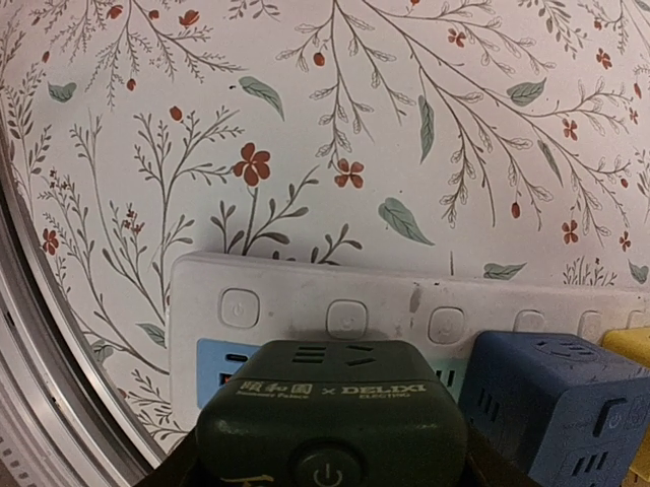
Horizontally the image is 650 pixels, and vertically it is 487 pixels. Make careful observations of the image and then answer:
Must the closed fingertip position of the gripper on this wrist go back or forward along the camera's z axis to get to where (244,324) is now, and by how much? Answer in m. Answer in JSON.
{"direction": "forward", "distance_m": 0.037}

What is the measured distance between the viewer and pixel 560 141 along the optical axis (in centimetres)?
16.5

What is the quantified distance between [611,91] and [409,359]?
0.768 ft

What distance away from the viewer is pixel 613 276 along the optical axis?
0.551 feet

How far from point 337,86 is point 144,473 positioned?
0.262 meters

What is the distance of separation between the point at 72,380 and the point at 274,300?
158 mm

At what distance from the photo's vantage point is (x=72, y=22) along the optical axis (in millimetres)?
153

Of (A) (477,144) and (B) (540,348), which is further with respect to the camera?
(A) (477,144)

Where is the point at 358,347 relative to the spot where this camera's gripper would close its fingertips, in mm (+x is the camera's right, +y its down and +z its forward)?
(8, -20, 9)

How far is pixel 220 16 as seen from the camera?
0.515 ft

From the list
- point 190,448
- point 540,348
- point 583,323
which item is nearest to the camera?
point 190,448

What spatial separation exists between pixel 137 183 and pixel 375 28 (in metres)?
0.148

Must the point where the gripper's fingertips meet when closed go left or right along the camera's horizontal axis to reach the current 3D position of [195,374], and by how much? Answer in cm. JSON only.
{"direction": "left", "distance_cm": 5.6}

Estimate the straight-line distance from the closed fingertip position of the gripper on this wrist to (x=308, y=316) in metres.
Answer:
0.046

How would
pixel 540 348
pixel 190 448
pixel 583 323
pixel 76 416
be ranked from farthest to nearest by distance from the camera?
pixel 76 416 → pixel 583 323 → pixel 540 348 → pixel 190 448

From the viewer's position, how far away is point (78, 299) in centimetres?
15.6

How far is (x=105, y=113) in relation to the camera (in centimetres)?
15.6

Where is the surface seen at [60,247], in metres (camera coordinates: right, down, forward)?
(-0.150, 0.003, 0.156)

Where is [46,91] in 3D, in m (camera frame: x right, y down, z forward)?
(-0.175, -0.094, 0.153)

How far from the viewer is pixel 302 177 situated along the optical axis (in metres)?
0.160

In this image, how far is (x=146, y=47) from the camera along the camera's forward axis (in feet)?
0.511

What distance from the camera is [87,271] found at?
0.514 ft

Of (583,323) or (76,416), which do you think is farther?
(76,416)

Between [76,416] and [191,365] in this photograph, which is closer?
[191,365]

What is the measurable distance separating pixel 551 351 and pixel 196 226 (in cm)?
16.4

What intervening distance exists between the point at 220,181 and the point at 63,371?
0.158 meters

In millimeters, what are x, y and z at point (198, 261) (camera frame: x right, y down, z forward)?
(-50, 8, 130)
